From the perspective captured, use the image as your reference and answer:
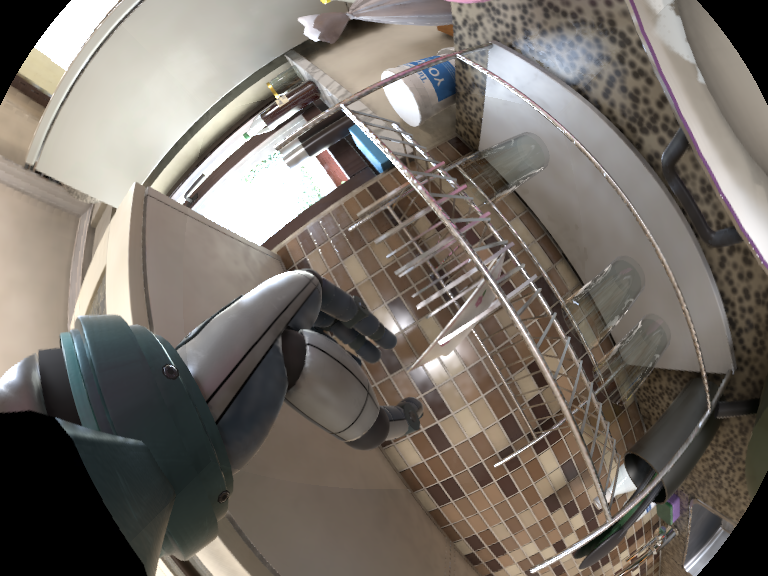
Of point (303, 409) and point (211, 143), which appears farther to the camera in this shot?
point (211, 143)

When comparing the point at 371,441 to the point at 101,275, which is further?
the point at 101,275

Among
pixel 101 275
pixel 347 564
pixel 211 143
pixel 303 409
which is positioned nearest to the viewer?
pixel 303 409

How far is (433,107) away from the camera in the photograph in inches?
14.57

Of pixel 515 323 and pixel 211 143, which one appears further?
pixel 211 143

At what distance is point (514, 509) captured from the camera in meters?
0.31

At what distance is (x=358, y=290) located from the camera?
1.466ft

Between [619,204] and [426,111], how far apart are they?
340 millimetres

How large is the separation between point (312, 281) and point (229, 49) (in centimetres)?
93.6

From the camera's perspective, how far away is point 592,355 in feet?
1.01

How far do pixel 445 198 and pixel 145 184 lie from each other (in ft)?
4.68

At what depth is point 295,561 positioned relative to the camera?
109mm

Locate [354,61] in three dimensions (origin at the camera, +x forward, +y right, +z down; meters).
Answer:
(0.599, -0.096, -0.735)

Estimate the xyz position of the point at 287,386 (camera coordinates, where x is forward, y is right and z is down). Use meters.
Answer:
(0.072, -0.030, 0.031)

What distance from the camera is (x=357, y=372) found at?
8.9 cm

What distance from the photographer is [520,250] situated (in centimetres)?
39.6

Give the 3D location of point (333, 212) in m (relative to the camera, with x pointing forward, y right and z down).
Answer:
(0.485, -0.100, -0.149)

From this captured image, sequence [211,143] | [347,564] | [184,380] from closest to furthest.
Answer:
1. [184,380]
2. [347,564]
3. [211,143]

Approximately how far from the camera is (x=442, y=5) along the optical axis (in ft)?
0.86

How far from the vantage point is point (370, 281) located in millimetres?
444

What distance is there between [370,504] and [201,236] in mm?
406

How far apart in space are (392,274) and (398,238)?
6.6 centimetres

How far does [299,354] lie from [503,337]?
377mm
